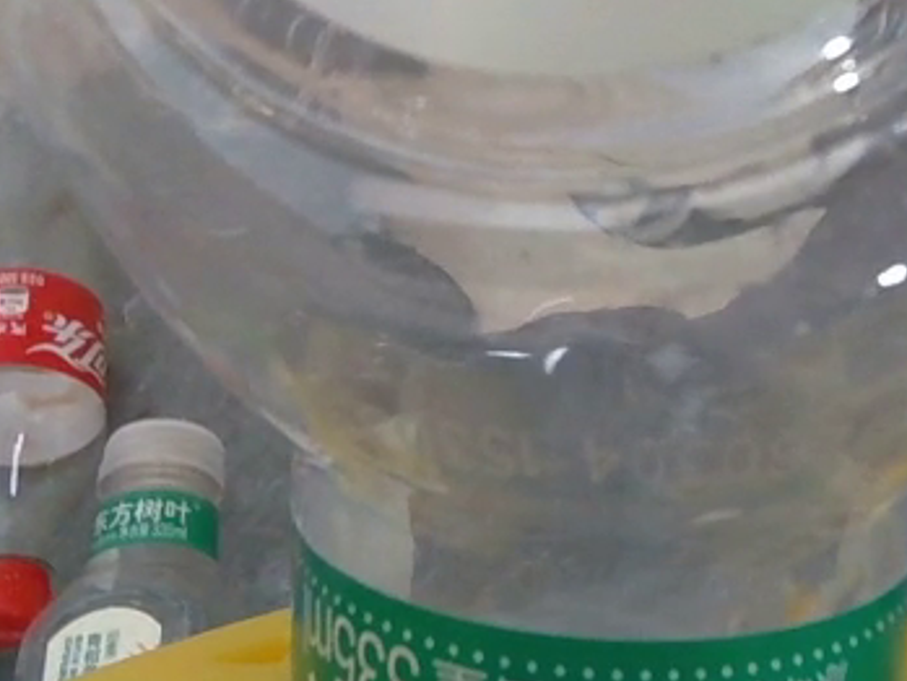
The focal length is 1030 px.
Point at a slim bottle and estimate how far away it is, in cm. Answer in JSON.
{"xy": [146, 591], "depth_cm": 29.8}
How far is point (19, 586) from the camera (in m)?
0.315
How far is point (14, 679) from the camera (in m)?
0.289
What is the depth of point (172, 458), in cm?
33.7
